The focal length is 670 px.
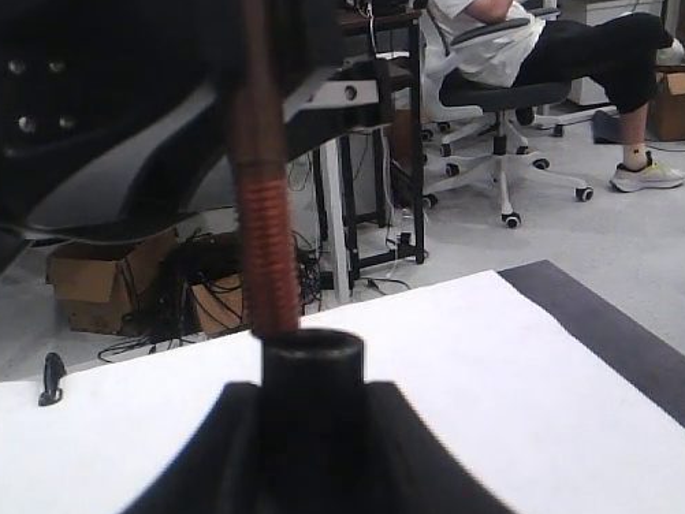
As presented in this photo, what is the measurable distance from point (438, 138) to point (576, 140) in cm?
65.3

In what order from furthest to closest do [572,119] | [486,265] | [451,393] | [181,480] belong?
1. [572,119]
2. [486,265]
3. [451,393]
4. [181,480]

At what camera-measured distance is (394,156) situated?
264.0 cm

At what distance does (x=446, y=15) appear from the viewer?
2253 millimetres

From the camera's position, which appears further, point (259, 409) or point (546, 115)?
point (546, 115)

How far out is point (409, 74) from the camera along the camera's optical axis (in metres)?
2.138

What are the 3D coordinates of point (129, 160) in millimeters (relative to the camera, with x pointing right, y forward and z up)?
(-40, 122, 18)

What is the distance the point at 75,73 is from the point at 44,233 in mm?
36

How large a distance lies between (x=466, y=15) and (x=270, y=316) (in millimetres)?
2340

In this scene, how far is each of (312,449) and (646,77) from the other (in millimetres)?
2623

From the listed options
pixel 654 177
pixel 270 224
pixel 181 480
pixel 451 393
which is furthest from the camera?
pixel 654 177

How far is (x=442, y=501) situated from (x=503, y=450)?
0.516 meters

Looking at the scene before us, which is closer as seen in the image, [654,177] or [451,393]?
[451,393]

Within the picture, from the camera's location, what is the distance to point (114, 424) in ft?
2.074

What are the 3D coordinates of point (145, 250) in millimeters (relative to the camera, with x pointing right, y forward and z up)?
(-629, 2112, 20)

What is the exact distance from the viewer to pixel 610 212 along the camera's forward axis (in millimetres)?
2511

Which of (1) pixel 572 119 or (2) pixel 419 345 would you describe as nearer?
(2) pixel 419 345

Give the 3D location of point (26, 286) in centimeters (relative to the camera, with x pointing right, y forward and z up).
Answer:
(-116.3, 242.7, -10.8)

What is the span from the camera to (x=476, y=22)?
2269 mm

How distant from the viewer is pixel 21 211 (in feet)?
0.444

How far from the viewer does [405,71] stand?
213.4cm

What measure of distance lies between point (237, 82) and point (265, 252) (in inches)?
1.03

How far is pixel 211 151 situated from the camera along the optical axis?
0.138 meters
